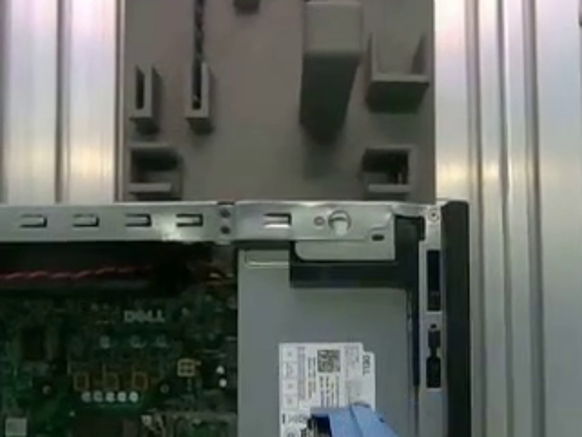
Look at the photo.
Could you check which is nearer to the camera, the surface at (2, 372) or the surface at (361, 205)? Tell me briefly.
I'd say the surface at (361, 205).
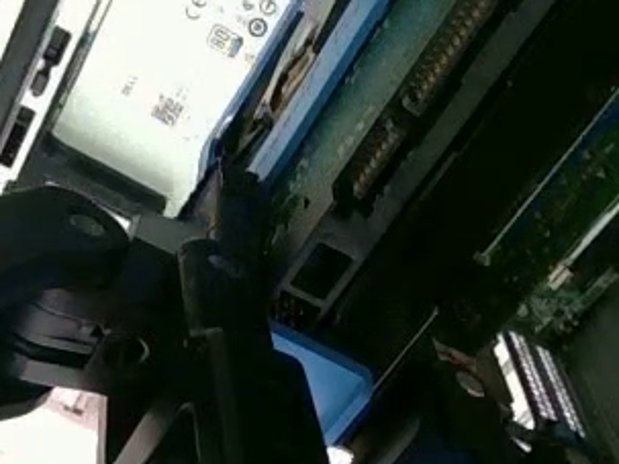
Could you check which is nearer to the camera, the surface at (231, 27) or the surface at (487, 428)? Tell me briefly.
I'd say the surface at (487, 428).
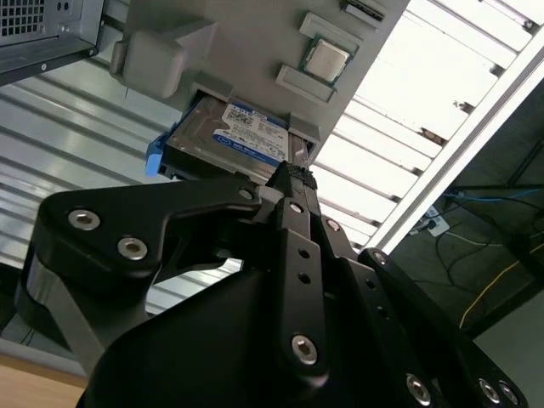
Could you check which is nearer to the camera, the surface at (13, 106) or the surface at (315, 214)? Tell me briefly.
I'd say the surface at (315, 214).
